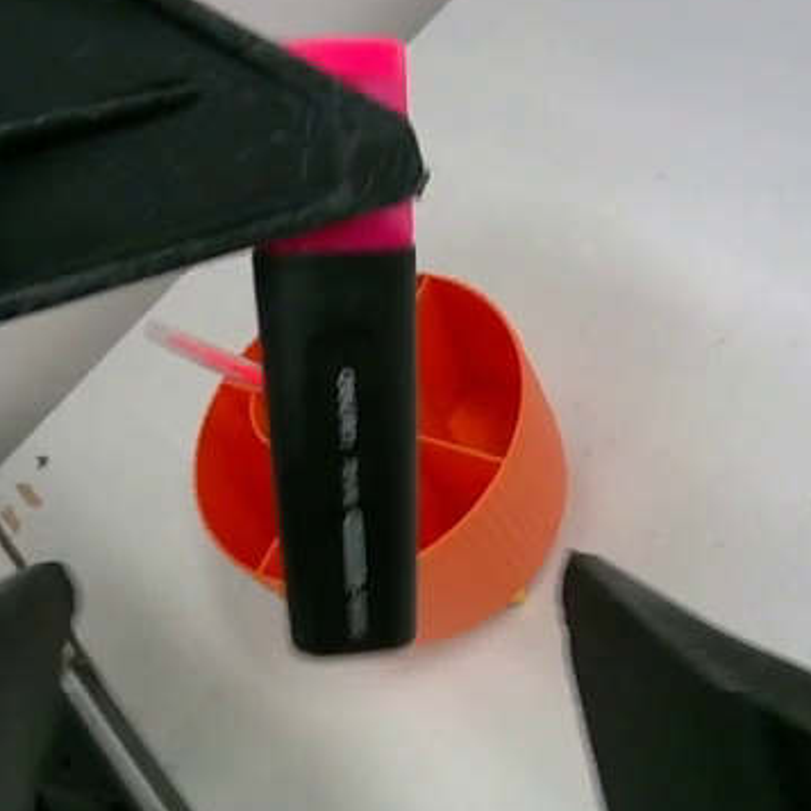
[request] Does reaching the orange cup mean moving the hand left or right?
[reply] Right.
[request] How far must the fingertips go to be at the pinkish eraser located at column 371, row 64?
[reply] 0.08 metres.
[request] if the hand moves 0.2 metres straight ahead, does it still fall short of the orange cup
Return a boolean.
[reply] False
